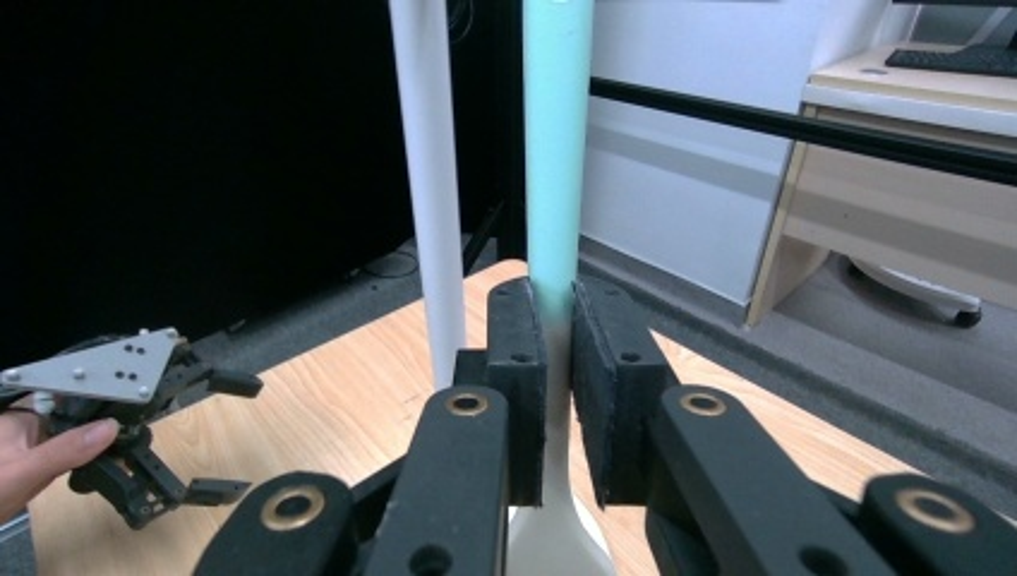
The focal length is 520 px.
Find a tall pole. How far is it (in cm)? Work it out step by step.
Position in the image: (430, 169)
Opposite edges: (410, 195), (456, 191)
Apparent size = √((456 - 410)² + (195 - 191)²) = 46 px
Actual size ≈ 1.8 cm
Distance = focal length · actual size / apparent size = 520 · 1.8 / 46 = 20.3 cm
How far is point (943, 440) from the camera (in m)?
1.226
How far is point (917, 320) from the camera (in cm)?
161.4
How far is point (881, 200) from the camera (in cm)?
122.1
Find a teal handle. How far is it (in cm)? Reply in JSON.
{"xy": [557, 145], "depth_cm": 8.6}
